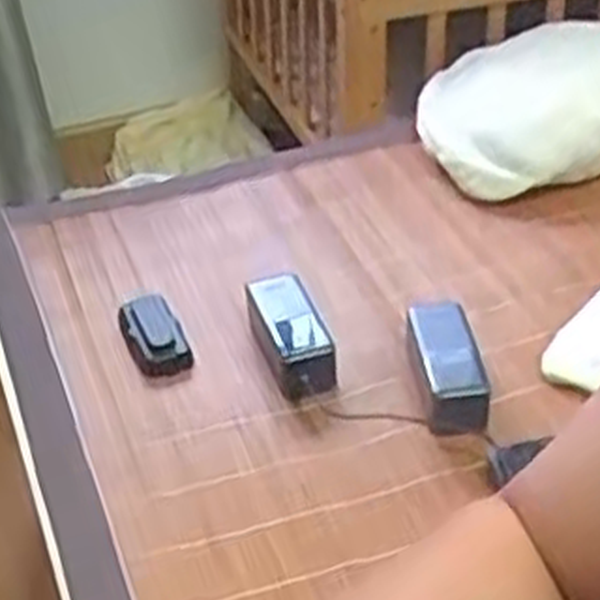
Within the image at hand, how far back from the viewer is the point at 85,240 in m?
1.15

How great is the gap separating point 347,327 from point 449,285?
11.9cm

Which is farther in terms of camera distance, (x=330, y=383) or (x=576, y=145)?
(x=576, y=145)

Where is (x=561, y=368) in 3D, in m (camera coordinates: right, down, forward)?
(0.239, 0.062, 0.980)

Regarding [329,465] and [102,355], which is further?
[102,355]

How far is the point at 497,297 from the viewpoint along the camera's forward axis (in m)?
1.08

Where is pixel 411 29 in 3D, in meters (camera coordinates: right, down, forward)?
(0.139, -0.334, 1.361)

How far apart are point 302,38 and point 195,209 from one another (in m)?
0.43

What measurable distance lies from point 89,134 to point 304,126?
50.6 centimetres

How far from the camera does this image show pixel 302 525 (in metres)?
0.87

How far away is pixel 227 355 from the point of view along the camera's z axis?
1.05 m

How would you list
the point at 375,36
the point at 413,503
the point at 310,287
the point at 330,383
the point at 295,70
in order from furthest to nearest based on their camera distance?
1. the point at 295,70
2. the point at 375,36
3. the point at 310,287
4. the point at 330,383
5. the point at 413,503

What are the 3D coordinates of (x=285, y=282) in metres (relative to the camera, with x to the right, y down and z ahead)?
(-0.014, -0.017, 1.062)

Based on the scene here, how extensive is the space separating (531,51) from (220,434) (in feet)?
2.17

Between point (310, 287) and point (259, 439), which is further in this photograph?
point (310, 287)

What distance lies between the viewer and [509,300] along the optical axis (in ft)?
3.52

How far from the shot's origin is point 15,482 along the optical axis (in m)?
1.47

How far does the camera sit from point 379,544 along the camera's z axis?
86.0 cm

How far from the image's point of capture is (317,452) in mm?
935

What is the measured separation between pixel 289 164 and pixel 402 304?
0.26 meters

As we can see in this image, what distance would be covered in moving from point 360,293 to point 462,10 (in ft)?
1.57

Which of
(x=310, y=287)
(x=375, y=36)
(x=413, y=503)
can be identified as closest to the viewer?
(x=413, y=503)

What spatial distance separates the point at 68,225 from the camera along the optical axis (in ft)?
3.85
